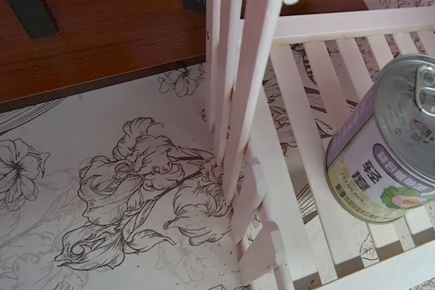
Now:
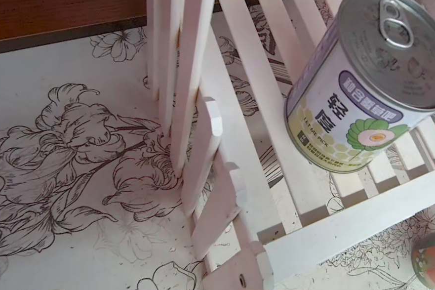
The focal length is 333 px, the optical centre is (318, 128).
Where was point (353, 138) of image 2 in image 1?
[387, 200]
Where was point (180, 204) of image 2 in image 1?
[229, 231]
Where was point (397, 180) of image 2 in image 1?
[434, 232]
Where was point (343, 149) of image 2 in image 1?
[378, 207]
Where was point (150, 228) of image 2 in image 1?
[203, 253]
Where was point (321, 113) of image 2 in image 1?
[357, 174]
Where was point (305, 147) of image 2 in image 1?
[342, 199]
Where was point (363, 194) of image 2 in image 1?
[398, 246]
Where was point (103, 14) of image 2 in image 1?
[170, 54]
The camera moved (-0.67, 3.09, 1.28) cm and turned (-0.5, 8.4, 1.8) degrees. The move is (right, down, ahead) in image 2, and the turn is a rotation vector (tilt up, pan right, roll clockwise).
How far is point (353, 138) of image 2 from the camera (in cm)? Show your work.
In image 1: (387, 200)
Lens distortion: small, but non-square pixels can throw off triangulation
Depth ≈ 18.4 cm
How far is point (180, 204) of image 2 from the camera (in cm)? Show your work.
In image 1: (229, 231)
Lens distortion: small, but non-square pixels can throw off triangulation
Depth ≈ 29.8 cm
